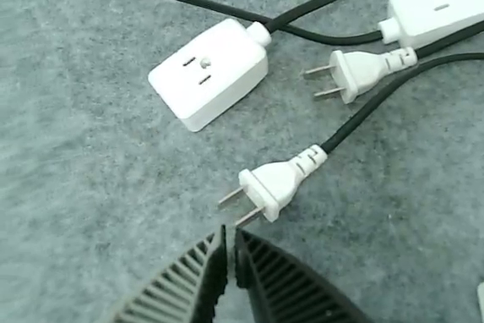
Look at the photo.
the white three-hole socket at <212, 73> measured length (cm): 5.0
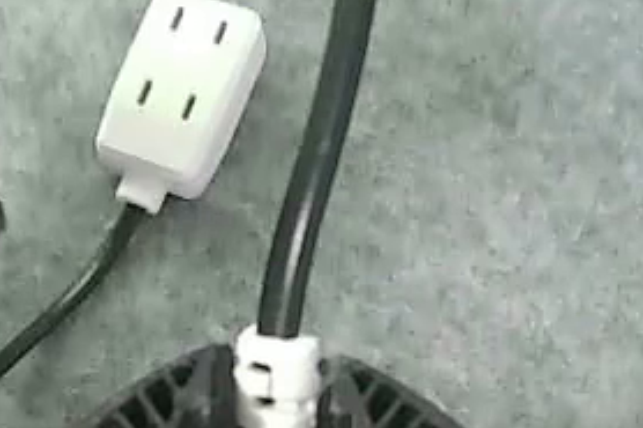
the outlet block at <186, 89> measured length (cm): 6.0
